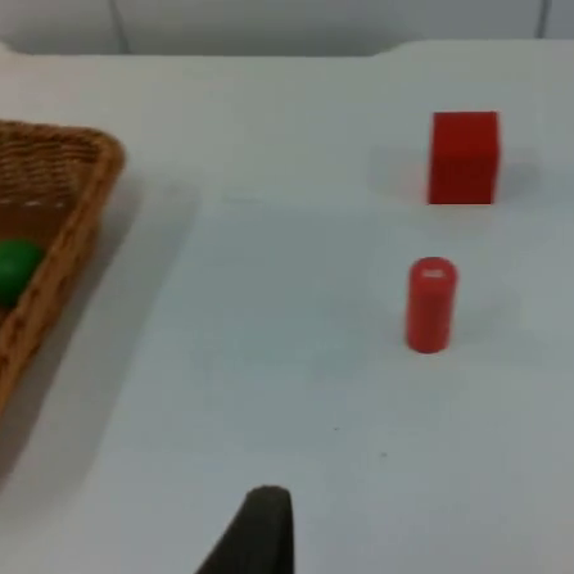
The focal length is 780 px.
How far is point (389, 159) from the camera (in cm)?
62.0
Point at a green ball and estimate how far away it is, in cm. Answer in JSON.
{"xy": [8, 263], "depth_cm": 50.2}
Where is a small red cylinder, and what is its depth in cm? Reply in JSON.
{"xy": [433, 275], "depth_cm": 45.0}
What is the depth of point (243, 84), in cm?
70.7
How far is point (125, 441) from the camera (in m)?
0.46
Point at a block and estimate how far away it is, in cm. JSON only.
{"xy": [464, 163], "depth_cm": 54.7}
